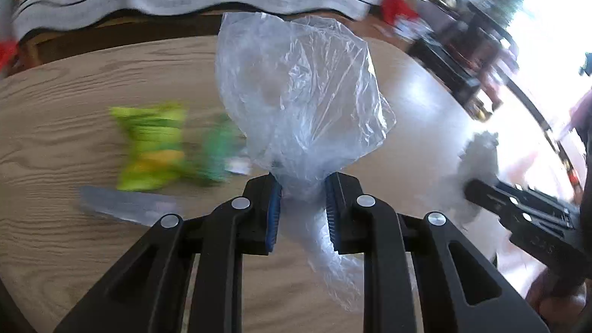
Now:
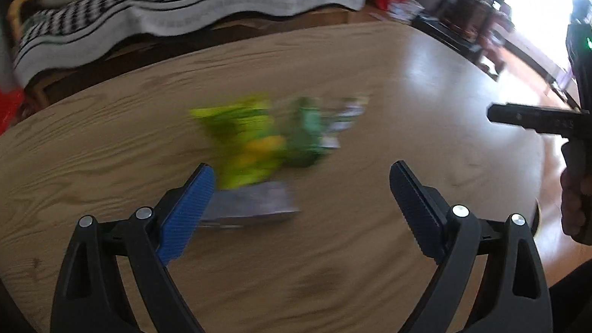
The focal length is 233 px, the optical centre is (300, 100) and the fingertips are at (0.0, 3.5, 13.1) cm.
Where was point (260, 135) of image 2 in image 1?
[157, 147]
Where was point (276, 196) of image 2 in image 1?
[162, 209]
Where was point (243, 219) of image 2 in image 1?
[128, 221]
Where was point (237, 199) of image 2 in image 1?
[124, 202]
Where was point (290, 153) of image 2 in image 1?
[187, 171]
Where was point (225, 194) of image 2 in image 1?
[114, 195]
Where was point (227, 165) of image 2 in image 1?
[124, 168]
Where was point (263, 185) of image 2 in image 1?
[152, 196]
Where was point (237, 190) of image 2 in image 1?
[128, 193]
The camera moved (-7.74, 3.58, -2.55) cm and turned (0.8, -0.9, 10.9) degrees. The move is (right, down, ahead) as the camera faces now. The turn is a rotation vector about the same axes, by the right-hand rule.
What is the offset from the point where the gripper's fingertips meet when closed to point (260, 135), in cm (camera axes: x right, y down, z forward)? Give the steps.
Match in image 1: (157, 147)
Lens distortion: too large to triangulate
Depth ≈ 20.5 cm
Right of the camera = (x − centre x) × depth ÷ focal length = (260 − 300) × 20.5 ÷ 233 = -3.5 cm
Down from the camera = (y − centre y) × depth ÷ focal length = (135 − 100) × 20.5 ÷ 233 = 3.1 cm
From the fingertips = (right, down, depth) − fingertips = (-3.5, 3.1, 20.5) − (0.0, 3.5, 13.1) = (-3.5, -0.4, 7.4) cm
Would closing now pinch that exact spot? no
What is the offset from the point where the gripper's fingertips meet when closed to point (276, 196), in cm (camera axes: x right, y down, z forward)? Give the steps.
Match in image 1: (162, 209)
Lens distortion: too large to triangulate
Depth ≈ 17.9 cm
Right of the camera ≈ -2.0 cm
Down from the camera ≈ 7.9 cm
From the fingertips = (right, down, depth) − fingertips = (-2.0, 7.9, 17.9) − (0.0, 3.5, 13.1) = (-2.0, 4.4, 4.8) cm
Would closing now pinch that exact spot? no
